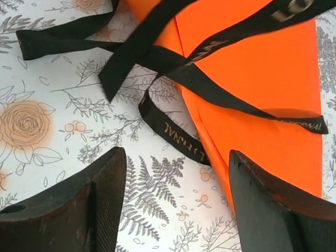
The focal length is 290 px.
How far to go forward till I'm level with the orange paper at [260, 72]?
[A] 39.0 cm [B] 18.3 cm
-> [B]
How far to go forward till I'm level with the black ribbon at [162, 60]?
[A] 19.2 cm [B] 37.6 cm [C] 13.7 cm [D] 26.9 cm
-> [C]
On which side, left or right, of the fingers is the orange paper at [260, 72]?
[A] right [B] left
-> [A]
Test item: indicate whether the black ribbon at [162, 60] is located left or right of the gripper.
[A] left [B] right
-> [A]
